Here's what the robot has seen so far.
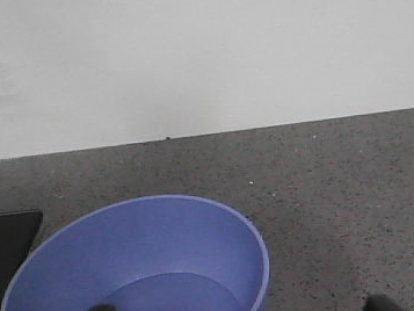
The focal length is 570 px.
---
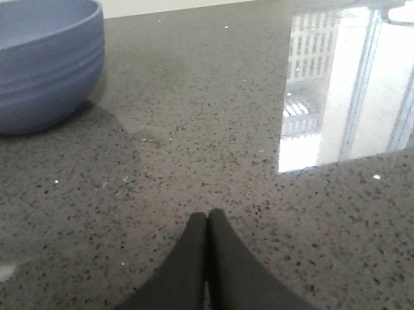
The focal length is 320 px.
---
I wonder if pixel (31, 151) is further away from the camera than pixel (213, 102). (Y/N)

N

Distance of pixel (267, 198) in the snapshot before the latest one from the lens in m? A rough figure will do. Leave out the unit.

0.48

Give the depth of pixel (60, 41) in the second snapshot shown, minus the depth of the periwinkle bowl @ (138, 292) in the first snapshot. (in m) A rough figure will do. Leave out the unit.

-0.19

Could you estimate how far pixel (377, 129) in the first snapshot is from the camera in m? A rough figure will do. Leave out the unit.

0.53

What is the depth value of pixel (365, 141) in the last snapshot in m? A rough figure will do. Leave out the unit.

0.21

